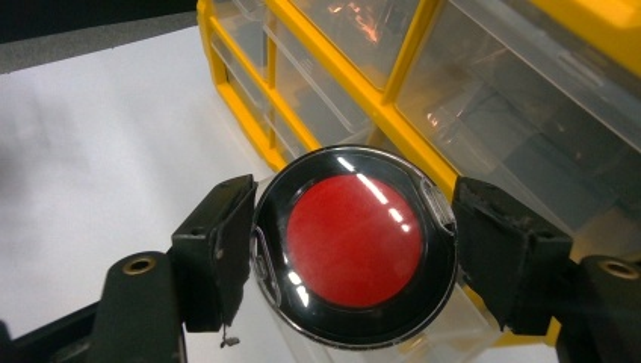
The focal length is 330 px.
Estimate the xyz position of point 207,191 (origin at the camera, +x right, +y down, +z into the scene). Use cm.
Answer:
(-12.8, 1.2, 37.6)

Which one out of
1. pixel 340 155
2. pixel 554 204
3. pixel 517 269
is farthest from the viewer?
pixel 554 204

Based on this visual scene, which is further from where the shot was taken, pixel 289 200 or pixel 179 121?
pixel 179 121

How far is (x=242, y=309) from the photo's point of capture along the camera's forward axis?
12.53 inches

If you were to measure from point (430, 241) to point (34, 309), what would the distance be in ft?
1.231

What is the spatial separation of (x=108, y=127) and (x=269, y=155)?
0.207 metres

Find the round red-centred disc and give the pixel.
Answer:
(353, 242)

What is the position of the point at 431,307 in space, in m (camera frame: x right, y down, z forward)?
(0.025, 0.028, 0.073)

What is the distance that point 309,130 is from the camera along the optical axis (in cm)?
28.1

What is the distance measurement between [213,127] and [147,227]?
0.481 ft

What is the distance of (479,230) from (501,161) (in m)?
0.074

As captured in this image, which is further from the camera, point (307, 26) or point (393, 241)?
point (307, 26)

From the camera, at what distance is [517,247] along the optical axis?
0.222ft

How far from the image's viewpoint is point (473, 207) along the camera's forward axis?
0.084 meters

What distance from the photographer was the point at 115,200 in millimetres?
358

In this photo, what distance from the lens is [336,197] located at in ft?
0.276

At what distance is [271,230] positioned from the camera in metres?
0.082

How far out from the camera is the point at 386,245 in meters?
0.078
